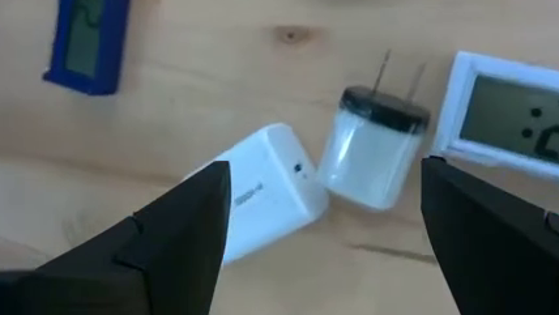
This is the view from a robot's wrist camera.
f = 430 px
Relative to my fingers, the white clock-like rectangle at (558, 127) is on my right.
